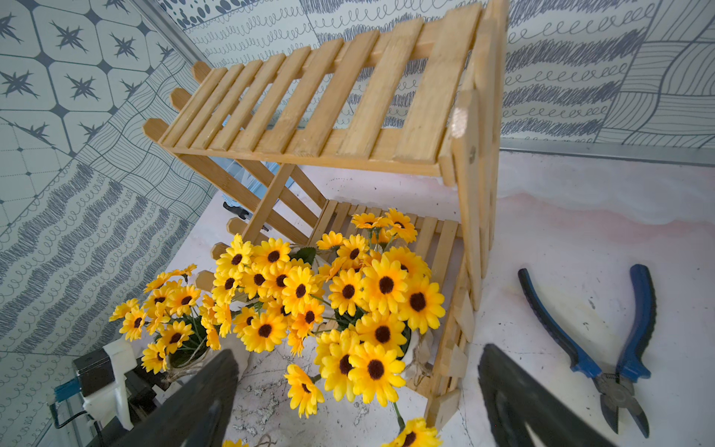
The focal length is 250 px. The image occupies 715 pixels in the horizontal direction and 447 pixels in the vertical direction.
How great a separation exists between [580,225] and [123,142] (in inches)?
33.51

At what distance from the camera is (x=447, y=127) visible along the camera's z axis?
11.0 cm

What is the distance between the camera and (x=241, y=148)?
0.577 ft

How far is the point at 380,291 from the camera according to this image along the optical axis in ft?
0.629

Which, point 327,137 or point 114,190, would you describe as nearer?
point 327,137

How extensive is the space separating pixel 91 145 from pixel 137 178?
0.096 meters

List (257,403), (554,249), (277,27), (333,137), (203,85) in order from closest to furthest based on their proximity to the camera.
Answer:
(333,137) < (203,85) < (554,249) < (257,403) < (277,27)

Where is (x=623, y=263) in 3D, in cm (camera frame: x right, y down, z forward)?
(30.2, 4.7, 28.0)

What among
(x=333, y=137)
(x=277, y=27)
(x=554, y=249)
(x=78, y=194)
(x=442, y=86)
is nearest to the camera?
(x=442, y=86)

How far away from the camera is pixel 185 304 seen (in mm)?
265

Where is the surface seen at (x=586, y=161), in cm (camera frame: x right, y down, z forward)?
(32.0, -7.3, 34.3)

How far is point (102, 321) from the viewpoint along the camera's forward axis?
591 millimetres

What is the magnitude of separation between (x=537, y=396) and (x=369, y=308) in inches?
5.84

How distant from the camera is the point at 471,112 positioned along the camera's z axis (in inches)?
3.58

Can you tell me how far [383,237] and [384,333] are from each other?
0.088m

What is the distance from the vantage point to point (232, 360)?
0.087 metres

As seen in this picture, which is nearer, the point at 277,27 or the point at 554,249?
the point at 554,249

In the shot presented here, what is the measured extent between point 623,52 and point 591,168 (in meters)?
0.128

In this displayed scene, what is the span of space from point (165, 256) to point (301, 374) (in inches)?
26.72

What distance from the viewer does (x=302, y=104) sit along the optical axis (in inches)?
6.56

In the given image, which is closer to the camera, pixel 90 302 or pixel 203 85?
pixel 203 85

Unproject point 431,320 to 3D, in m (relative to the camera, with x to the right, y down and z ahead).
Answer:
(0.056, 0.068, 0.180)

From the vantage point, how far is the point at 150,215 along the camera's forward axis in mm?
624
